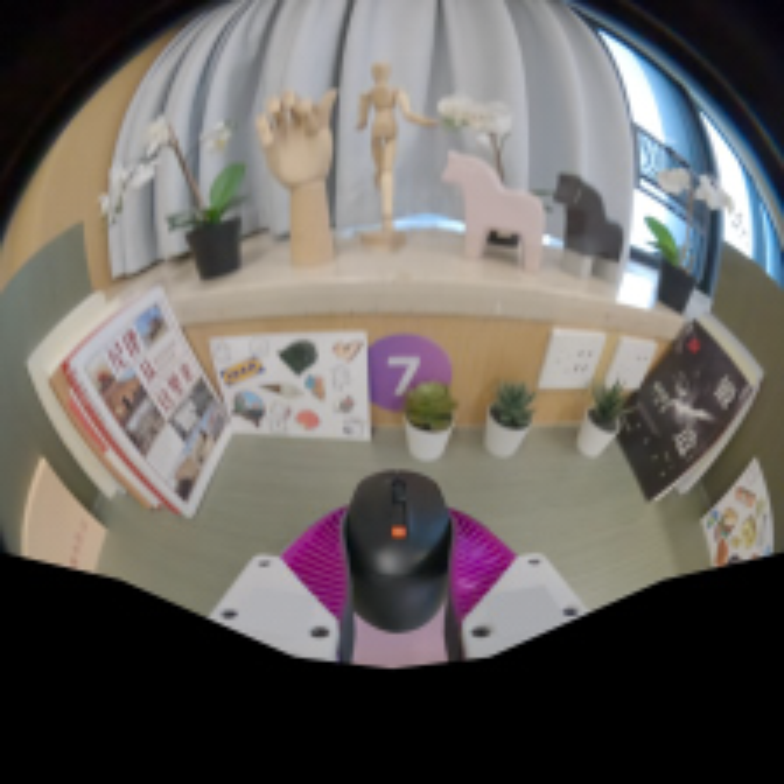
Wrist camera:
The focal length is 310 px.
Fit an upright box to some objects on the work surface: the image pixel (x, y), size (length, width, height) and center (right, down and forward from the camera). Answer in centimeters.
1. small potted succulent: [428, 414], [6.4, 3.9, 9.2], [4.4, 4.5, 37.0] cm
2. small potted succulent: [509, 414], [5.6, 3.9, 9.3], [14.6, 4.5, 36.9] cm

